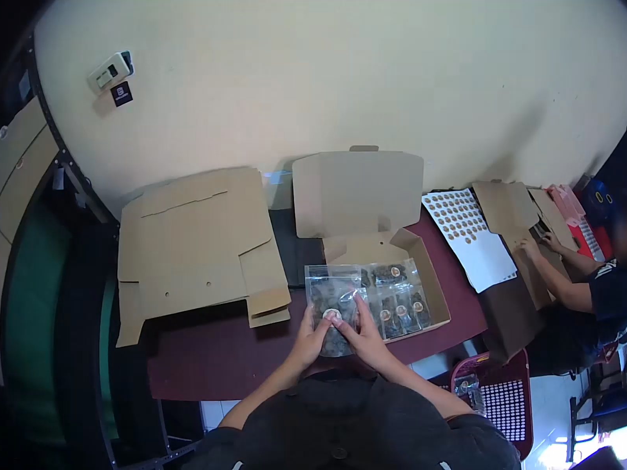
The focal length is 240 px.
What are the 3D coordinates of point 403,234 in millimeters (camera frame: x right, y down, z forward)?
(311, -3, 796)

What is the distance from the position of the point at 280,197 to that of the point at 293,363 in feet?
1.919

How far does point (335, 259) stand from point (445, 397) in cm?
54.4

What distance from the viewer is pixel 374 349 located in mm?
367

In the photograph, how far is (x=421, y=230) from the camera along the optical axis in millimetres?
878

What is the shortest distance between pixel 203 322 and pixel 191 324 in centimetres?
4.3

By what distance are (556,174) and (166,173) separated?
2.393 m

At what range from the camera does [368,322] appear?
15.61 inches

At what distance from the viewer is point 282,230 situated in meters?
0.809

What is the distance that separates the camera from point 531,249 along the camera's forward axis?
682 millimetres

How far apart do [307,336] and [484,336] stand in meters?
0.746

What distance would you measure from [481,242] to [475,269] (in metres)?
0.157

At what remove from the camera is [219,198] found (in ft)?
2.115

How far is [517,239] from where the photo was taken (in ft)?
2.984

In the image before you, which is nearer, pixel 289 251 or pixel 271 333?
pixel 271 333

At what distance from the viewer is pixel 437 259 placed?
790mm

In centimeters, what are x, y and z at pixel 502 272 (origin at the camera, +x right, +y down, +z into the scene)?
(78.2, 15.4, 76.3)

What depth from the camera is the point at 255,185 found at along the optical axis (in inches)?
26.33

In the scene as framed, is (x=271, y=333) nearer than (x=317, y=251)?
Yes

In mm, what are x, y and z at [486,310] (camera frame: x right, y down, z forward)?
(636, 283, 690)
